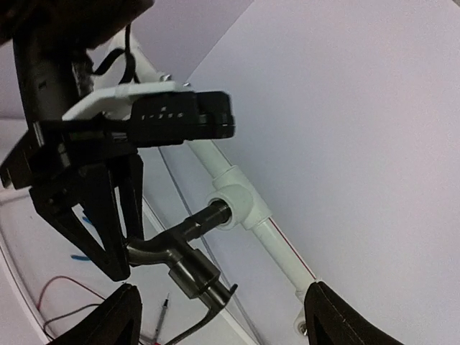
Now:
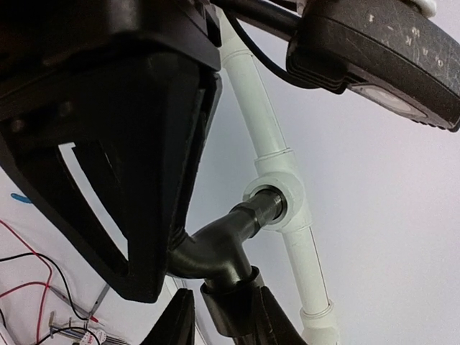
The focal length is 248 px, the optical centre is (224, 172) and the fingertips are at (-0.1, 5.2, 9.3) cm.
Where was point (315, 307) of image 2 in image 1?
[302, 284]
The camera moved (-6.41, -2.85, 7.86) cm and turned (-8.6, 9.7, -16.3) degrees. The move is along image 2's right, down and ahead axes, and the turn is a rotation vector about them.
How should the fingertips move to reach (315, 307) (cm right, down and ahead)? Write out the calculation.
Same point in image 1: (302, 284)
Lens distortion: too large to triangulate
Estimated depth ≈ 20.1 cm
Right of the camera ≈ 8.6 cm
Down from the camera ≈ 12.8 cm
From the fingertips = (right, down, depth) - fingertips = (8.6, 12.8, 20.1) - (-0.1, 5.2, 9.3) = (8.7, 7.6, 10.8) cm
Would the fingertips close on that exact spot? no
